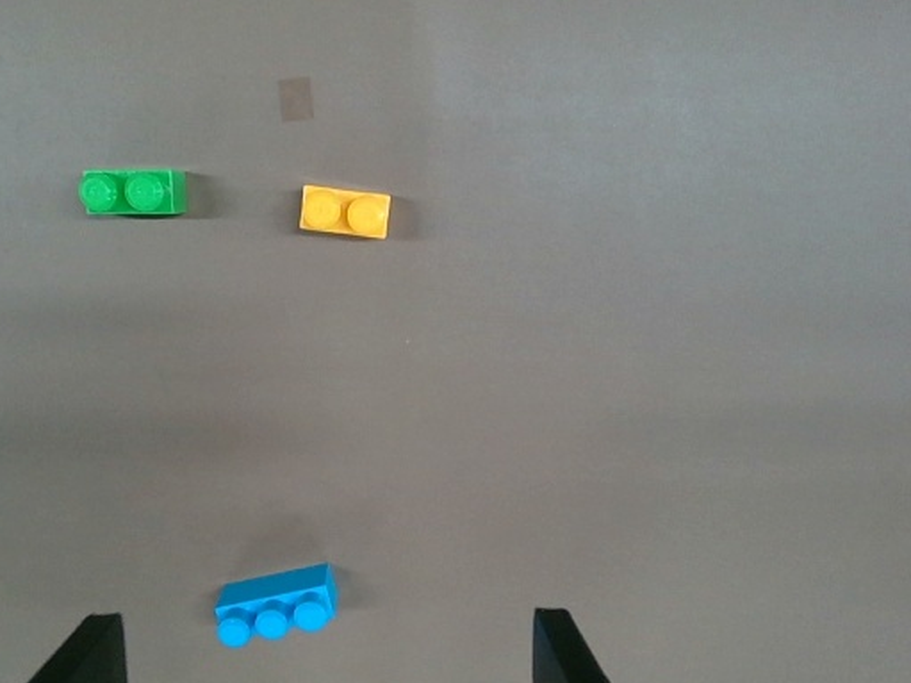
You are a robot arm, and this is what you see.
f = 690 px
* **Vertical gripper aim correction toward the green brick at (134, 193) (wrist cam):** Up.
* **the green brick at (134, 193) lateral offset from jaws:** 6.2 inches to the left.
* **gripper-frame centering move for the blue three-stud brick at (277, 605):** 2.8 inches to the left, 6.7 inches down.
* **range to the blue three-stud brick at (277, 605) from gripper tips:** 16.9 inches.
